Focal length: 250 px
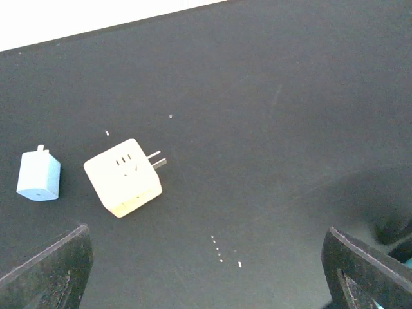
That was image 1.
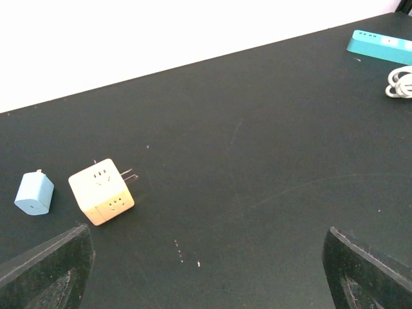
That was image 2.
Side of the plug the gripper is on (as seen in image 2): right
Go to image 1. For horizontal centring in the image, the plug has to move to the right.
